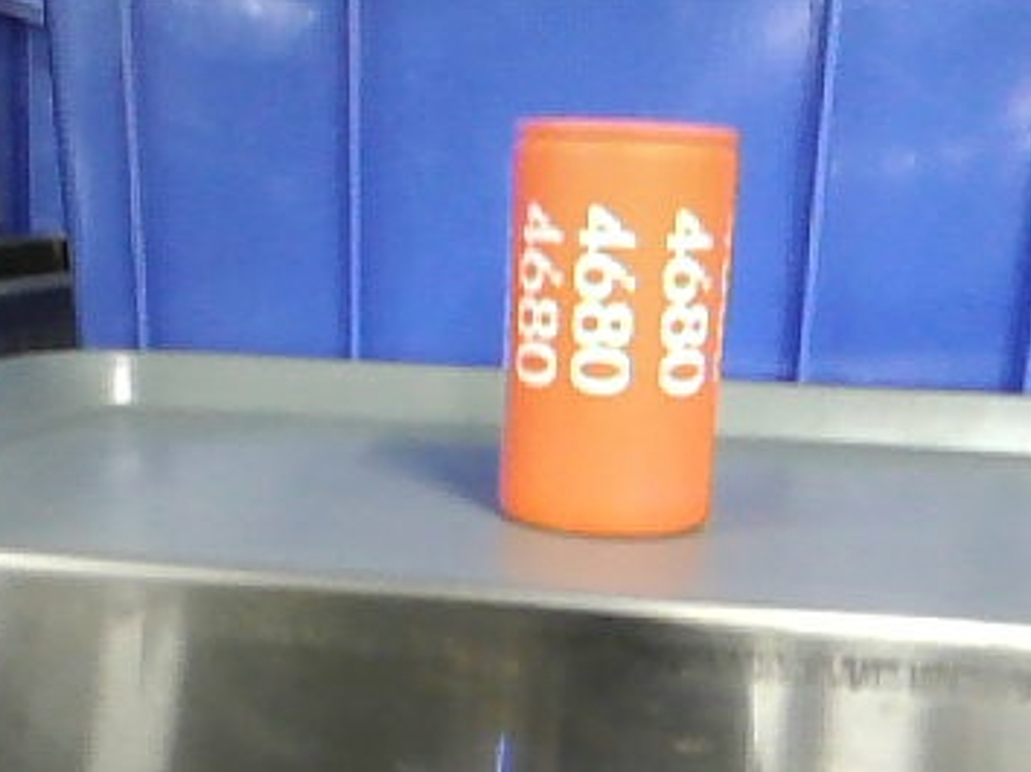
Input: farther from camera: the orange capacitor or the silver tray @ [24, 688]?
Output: the orange capacitor
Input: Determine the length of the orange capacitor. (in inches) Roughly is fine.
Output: 3 inches
